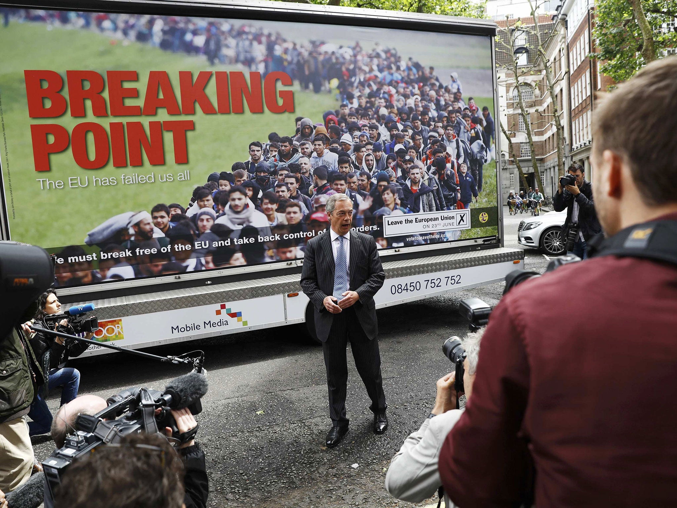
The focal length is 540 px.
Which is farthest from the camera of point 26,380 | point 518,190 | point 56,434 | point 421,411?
point 518,190

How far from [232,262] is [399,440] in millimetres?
2724

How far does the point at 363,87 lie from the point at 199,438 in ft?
13.9

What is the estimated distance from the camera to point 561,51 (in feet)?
155

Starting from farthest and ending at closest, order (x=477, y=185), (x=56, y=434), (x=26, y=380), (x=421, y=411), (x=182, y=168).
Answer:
(x=477, y=185), (x=182, y=168), (x=421, y=411), (x=26, y=380), (x=56, y=434)

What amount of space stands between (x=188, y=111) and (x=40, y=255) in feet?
15.4

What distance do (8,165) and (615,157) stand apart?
547 cm

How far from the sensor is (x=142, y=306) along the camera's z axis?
5508 mm

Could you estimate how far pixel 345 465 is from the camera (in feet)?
12.8

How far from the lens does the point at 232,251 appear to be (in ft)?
19.5

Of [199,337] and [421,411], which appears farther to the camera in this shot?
[199,337]

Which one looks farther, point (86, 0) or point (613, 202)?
point (86, 0)

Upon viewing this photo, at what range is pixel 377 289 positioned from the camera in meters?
4.40

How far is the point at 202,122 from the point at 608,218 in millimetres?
5264

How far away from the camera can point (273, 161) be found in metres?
6.00

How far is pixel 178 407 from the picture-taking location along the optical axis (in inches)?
82.5

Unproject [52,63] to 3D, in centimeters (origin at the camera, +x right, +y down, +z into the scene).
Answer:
(-272, -181, 515)

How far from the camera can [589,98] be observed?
124ft

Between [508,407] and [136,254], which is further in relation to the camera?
[136,254]

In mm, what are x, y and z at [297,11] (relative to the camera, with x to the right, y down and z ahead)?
(-449, -2666, 5980)

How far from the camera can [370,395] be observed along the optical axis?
4438 mm

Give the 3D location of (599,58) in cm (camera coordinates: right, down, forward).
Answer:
(826, -620, 1720)

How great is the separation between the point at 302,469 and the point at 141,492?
110 inches
